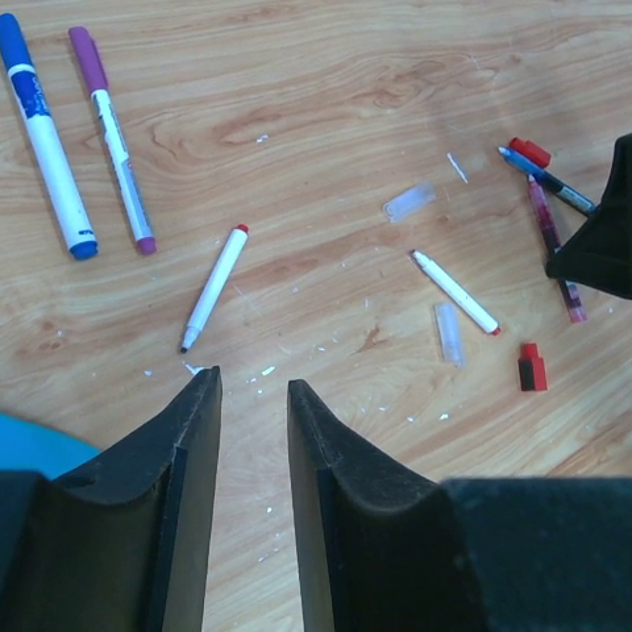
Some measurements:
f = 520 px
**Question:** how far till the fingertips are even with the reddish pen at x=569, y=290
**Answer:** 19 cm

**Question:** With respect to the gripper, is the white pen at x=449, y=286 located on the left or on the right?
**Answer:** right

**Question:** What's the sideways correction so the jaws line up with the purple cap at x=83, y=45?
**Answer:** 10 cm to the left

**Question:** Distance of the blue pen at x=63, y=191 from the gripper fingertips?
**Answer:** 18 cm

